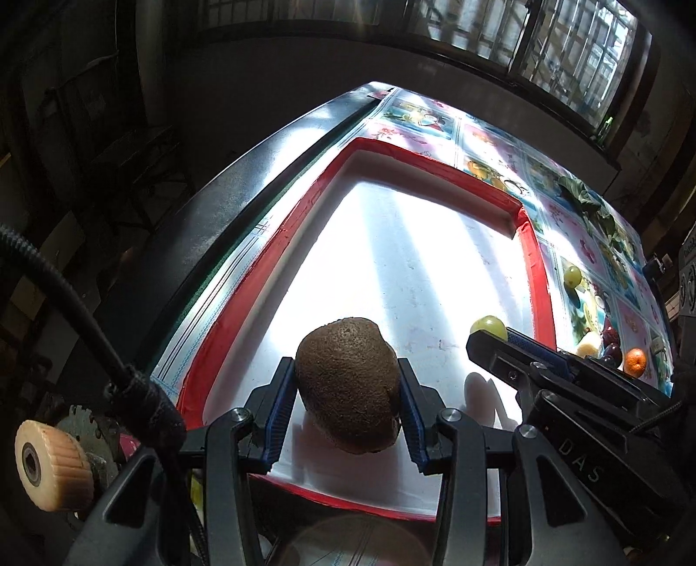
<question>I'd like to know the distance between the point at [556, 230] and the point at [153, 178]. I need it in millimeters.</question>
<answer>1684 mm.</answer>
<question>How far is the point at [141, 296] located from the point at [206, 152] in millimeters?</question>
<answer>1764 mm.</answer>
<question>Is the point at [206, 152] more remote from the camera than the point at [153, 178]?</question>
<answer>Yep.</answer>
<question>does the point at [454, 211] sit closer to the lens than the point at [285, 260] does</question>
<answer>Nope.</answer>
